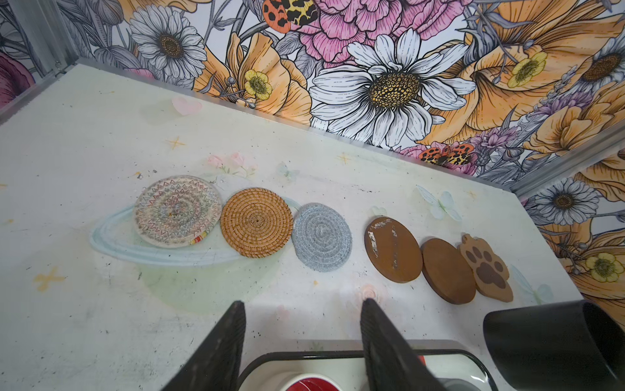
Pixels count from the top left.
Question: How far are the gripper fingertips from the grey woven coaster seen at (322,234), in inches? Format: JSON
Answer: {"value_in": 10.4}

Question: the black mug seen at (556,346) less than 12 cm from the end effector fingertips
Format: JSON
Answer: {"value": false}

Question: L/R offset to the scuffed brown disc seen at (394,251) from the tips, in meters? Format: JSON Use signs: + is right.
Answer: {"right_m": 0.158}

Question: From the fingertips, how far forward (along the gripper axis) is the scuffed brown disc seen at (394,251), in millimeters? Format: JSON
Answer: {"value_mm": 229}

